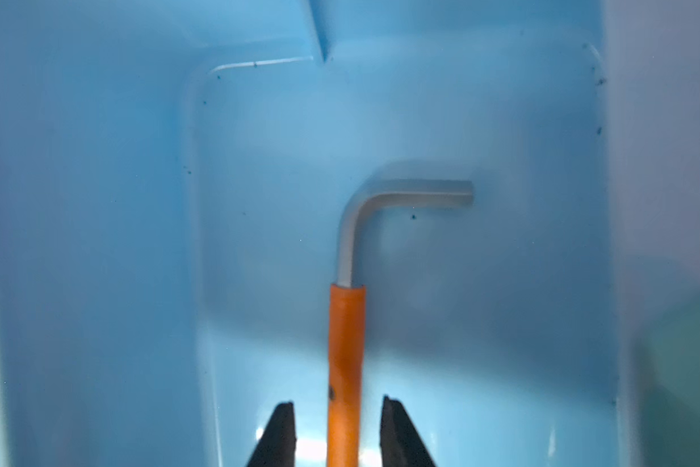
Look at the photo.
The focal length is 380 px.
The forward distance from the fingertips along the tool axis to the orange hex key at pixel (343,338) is 0.9 in.
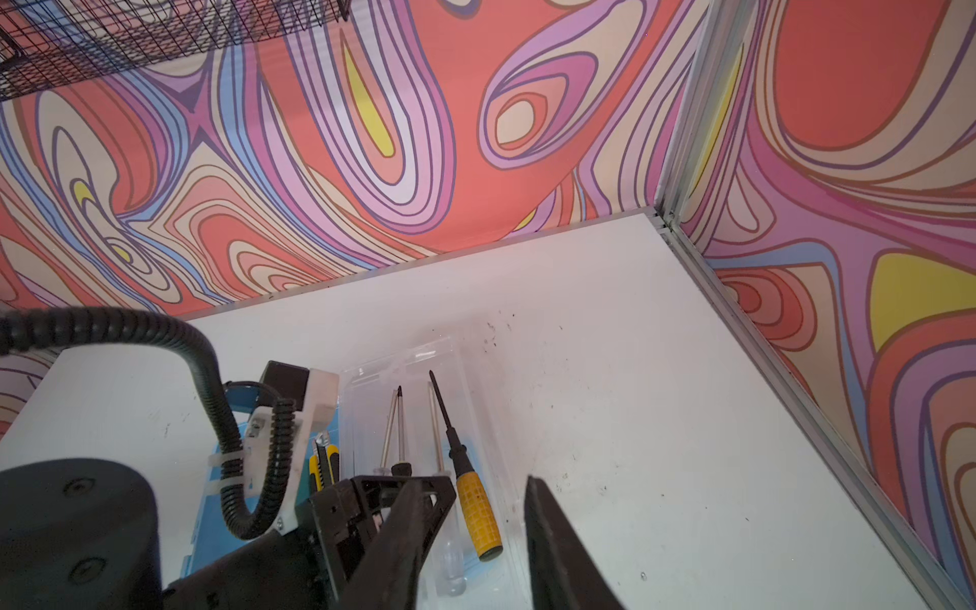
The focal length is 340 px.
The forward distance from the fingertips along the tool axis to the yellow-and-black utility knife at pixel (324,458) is 7.3 in.
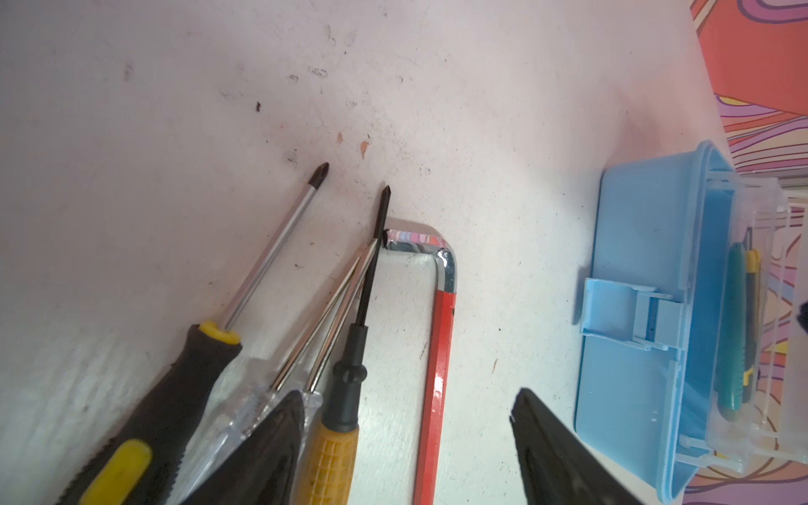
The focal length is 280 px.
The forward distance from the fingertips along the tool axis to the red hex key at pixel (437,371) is 2.2 in.
